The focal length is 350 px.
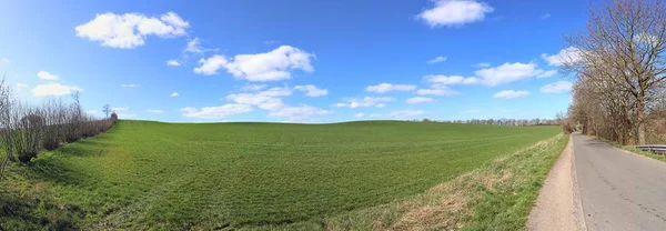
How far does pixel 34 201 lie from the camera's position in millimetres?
16719

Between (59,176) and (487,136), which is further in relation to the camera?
(487,136)

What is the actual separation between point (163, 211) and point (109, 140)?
131ft

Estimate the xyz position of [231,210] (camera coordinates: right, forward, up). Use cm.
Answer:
(-490, 1689, -458)

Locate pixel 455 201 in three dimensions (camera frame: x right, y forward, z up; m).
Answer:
(4.17, 11.90, -2.92)

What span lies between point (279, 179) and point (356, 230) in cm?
1340

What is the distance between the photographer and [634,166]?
17.3 metres

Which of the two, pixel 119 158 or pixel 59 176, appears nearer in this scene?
pixel 59 176

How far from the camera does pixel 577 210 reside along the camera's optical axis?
8.56 m

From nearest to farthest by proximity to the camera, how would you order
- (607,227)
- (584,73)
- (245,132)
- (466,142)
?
1. (607,227)
2. (584,73)
3. (466,142)
4. (245,132)

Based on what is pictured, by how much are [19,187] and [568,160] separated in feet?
102

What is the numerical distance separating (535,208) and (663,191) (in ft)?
17.0

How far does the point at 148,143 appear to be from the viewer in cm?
4494

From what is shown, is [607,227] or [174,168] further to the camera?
[174,168]

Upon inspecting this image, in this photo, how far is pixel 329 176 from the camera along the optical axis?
25.1 m

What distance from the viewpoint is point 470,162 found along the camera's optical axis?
97.2ft

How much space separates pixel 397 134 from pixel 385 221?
61.1 m

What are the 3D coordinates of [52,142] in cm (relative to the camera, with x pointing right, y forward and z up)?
(-2781, 3472, -270)

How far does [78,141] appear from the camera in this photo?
45.3 meters

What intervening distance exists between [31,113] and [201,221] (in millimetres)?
28311

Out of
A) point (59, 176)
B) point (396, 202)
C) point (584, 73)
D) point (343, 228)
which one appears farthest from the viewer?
point (584, 73)

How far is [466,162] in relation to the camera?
29812mm

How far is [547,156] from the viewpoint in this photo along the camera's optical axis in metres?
22.6
